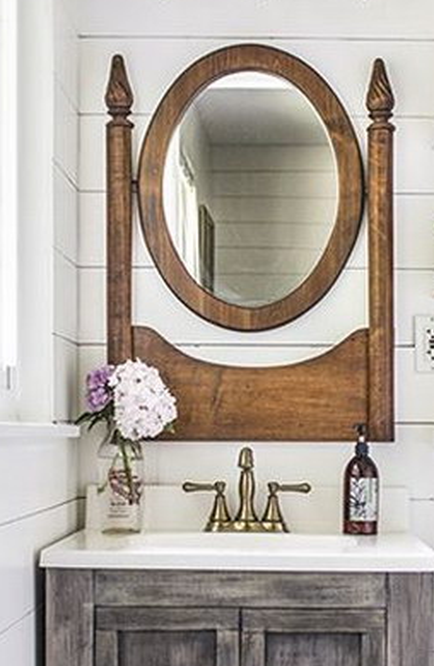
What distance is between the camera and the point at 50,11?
8.07 ft

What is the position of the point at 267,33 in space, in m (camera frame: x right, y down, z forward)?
(0.11, -0.64, 2.84)

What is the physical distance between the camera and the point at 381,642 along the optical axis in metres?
2.21

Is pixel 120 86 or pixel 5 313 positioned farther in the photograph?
pixel 120 86

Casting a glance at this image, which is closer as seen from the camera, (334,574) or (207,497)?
(334,574)

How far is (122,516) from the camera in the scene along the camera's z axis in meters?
2.61

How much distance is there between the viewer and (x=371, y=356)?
2.75 metres

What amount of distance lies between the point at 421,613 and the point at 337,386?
671mm

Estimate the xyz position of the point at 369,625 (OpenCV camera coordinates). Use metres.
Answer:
(0.27, 0.52, 2.22)

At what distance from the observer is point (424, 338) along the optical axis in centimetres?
277

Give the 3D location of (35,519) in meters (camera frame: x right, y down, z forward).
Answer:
(-0.32, 0.33, 2.25)

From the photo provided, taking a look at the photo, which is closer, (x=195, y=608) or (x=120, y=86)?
(x=195, y=608)

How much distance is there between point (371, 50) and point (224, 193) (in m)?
0.45

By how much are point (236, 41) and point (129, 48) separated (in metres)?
0.23

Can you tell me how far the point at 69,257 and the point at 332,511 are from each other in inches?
30.5

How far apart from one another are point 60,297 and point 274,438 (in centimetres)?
55

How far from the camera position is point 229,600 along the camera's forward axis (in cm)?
223

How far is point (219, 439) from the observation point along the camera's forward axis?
2764mm

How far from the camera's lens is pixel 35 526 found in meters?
2.25

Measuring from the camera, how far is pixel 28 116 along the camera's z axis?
2427 millimetres

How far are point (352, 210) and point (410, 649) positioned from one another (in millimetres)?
1005
